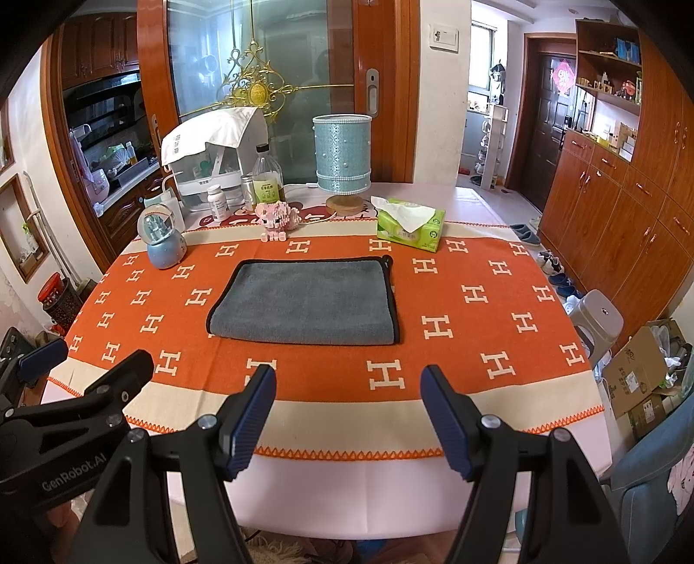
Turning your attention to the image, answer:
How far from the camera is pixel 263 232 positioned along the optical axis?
60.0 centimetres

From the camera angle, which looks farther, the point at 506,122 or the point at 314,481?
the point at 506,122

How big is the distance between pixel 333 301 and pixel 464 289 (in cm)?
23.8

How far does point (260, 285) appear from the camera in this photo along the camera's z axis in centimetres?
46.0

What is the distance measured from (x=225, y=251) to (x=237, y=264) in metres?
0.069

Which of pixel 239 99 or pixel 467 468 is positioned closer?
pixel 467 468

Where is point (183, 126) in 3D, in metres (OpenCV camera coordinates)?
(-0.479, -0.499, 0.539)

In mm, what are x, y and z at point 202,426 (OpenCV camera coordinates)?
(-52, 46, 77)

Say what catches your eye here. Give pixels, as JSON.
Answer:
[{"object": "grey stool", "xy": [600, 321]}]

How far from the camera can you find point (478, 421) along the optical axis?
0.082 metres

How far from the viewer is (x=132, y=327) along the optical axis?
0.402 metres

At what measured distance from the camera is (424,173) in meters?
0.788

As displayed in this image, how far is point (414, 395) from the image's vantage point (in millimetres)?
323

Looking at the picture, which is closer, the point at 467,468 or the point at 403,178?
the point at 467,468

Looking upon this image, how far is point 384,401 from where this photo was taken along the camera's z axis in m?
0.319

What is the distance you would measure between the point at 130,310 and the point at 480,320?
69.4 centimetres

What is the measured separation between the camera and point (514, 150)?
2.314m

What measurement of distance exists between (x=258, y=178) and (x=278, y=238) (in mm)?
160
